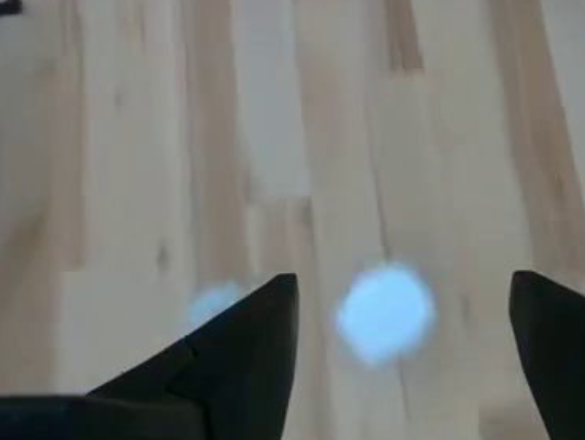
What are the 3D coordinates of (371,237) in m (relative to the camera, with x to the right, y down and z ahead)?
(0.052, 0.011, 0.333)

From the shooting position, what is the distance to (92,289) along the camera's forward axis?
14.05 inches

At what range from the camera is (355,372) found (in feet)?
1.046

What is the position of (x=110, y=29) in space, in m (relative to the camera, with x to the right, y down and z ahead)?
(-0.133, -0.141, 0.393)

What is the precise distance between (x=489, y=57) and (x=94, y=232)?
29.6cm

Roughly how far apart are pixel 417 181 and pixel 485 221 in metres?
0.051

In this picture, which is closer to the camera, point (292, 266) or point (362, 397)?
point (362, 397)

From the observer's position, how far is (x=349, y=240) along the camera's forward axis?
0.335 metres

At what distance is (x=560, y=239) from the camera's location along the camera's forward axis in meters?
0.312

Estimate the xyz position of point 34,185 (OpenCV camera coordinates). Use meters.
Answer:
(-0.177, -0.024, 0.378)

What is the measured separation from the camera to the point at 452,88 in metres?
0.342

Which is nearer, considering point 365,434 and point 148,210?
point 365,434

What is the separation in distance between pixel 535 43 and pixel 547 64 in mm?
18

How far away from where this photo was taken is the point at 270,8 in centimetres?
37.5

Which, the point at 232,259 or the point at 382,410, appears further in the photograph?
the point at 232,259

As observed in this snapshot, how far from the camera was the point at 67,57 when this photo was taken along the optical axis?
0.394 metres

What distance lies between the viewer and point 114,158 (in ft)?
1.221

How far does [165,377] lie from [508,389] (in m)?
0.290

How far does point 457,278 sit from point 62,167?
0.280m

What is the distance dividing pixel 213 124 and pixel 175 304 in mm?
124

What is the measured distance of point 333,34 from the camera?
1.193 ft
